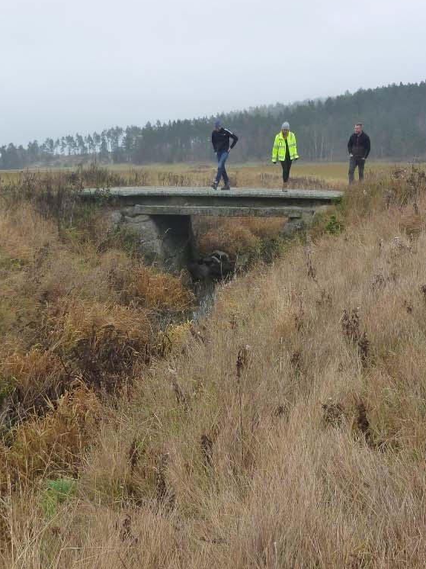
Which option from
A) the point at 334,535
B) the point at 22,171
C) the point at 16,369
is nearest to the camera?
the point at 334,535

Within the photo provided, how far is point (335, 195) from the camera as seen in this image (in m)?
15.6

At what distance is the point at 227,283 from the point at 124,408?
6.46 meters

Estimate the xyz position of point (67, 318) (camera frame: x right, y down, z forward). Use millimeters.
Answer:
(-2043, 476, 8517)

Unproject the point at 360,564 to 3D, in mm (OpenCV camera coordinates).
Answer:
(499, 952, 2069)

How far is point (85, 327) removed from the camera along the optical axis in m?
8.44

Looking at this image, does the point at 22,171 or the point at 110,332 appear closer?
the point at 110,332

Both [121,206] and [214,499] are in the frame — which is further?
[121,206]

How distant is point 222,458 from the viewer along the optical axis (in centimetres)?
355

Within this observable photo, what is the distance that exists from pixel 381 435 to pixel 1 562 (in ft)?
6.96

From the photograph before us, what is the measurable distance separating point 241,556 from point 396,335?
10.7ft

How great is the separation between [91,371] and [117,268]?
643cm

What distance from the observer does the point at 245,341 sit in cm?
589

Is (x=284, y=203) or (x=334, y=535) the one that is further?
(x=284, y=203)

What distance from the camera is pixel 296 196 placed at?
15642 millimetres

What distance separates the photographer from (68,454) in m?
5.03

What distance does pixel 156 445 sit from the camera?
4.25 m

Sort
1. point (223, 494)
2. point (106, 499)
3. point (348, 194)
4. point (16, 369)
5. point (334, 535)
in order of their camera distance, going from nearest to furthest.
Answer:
point (334, 535)
point (223, 494)
point (106, 499)
point (16, 369)
point (348, 194)

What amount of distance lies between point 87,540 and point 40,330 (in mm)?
5855

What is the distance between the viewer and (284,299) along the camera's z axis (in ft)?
24.5

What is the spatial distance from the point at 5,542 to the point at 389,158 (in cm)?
7736

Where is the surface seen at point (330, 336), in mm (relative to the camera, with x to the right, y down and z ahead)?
(1034, 471, 5560)

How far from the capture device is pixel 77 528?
10.1ft
